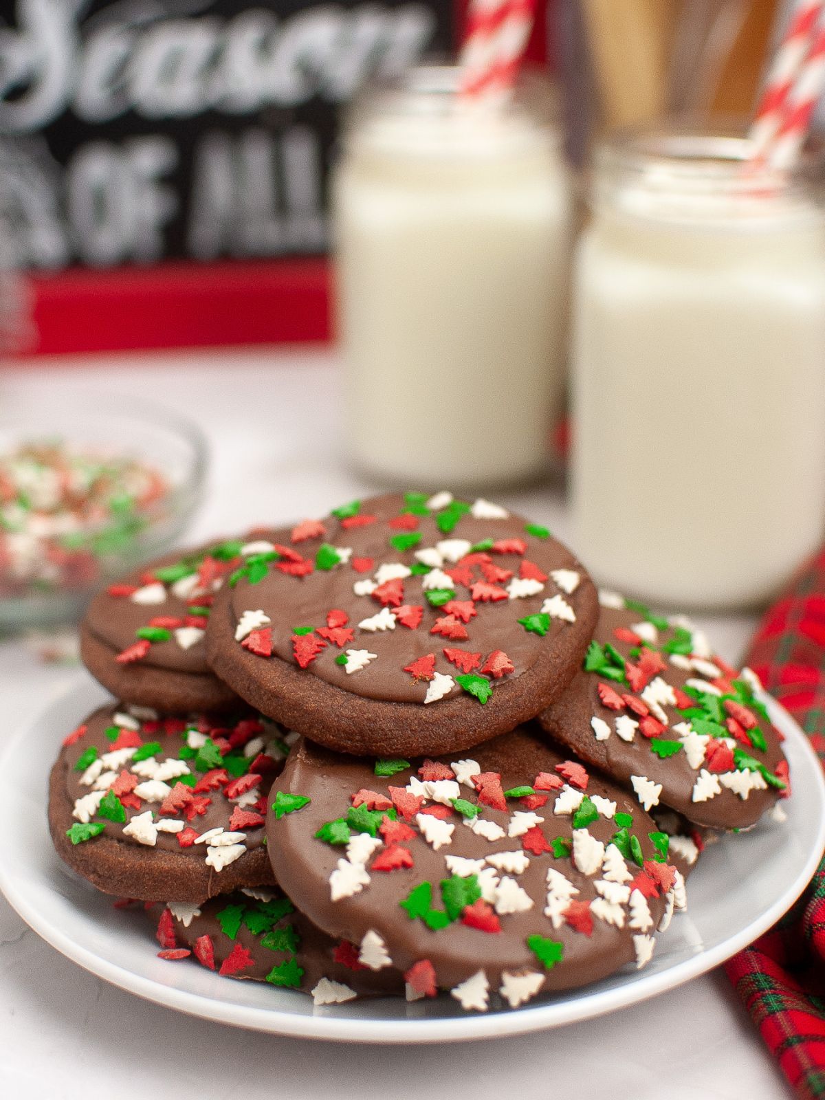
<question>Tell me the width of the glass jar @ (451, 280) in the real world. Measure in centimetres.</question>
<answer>6.9 centimetres</answer>
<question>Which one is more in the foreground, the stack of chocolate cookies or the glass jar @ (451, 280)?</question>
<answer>the stack of chocolate cookies</answer>
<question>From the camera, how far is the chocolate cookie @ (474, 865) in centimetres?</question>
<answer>35.9 centimetres</answer>
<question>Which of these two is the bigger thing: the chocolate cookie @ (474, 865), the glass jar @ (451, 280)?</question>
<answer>the glass jar</answer>
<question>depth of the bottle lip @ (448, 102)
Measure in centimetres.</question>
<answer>56.1 centimetres</answer>
